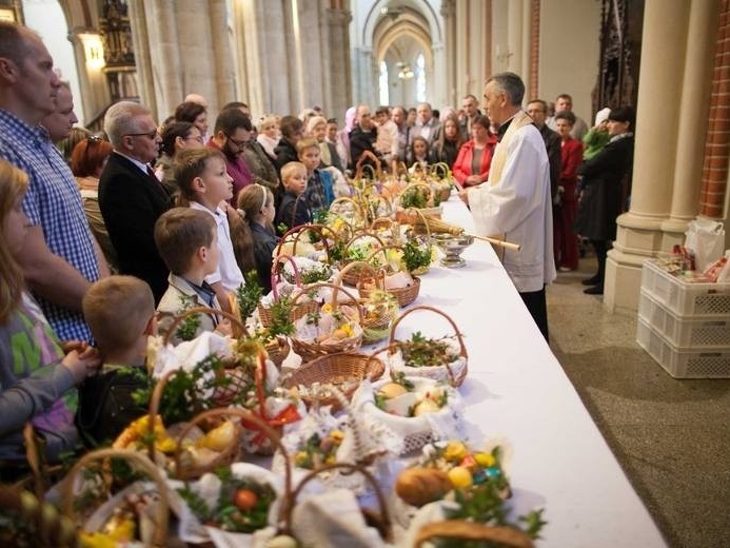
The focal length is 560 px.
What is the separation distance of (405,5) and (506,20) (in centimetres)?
2916

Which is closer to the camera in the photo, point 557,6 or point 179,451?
point 179,451

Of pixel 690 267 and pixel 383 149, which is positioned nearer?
pixel 690 267

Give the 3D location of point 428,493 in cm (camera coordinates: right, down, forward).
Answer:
(15, 51, 130)

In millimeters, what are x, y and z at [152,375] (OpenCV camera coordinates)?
(-604, 288, 1587)

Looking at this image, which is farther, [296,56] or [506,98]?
[296,56]

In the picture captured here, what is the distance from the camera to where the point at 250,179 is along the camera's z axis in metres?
4.54

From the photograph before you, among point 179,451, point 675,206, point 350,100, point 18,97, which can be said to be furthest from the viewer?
point 350,100

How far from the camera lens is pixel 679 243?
15.6 ft

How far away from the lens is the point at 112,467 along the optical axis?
1316 millimetres

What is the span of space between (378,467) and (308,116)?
291 inches

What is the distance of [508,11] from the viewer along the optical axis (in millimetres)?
12122

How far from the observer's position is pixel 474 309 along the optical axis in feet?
9.23

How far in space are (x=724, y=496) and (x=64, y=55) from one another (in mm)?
21693

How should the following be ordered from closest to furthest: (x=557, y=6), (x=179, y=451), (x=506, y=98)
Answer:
1. (x=179, y=451)
2. (x=506, y=98)
3. (x=557, y=6)

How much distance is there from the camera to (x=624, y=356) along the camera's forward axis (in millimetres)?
4447

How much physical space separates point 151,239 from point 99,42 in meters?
17.3

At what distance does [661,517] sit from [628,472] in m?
0.35

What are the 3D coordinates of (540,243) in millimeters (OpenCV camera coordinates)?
(1242, -212, 3967)

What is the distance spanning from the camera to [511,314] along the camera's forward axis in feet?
8.92

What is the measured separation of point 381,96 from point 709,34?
46.6 meters

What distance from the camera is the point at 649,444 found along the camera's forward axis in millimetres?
3238

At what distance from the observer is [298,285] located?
106 inches
